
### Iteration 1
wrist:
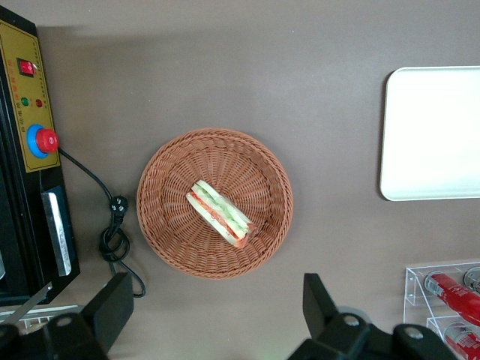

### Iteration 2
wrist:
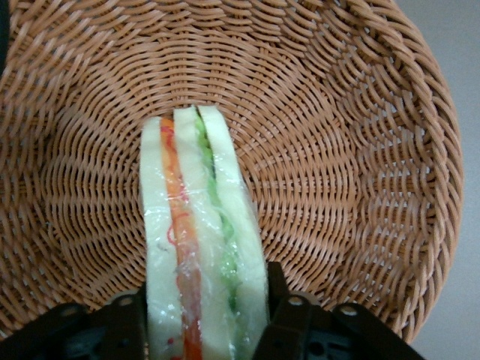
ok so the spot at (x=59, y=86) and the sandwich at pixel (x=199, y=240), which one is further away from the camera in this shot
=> The spot at (x=59, y=86).
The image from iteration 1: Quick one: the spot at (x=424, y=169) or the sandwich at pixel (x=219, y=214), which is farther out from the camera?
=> The spot at (x=424, y=169).
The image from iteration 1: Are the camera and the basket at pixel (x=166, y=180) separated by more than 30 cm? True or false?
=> True.
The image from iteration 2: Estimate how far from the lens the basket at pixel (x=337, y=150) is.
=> 19.3 cm.
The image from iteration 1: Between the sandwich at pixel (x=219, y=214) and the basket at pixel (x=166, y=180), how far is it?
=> 13.9 cm.
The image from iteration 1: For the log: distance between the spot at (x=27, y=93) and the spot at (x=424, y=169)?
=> 75.0 cm.
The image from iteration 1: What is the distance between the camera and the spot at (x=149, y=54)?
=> 54.0 cm.
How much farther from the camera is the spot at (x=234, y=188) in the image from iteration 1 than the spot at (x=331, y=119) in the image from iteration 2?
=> 39.0 cm.
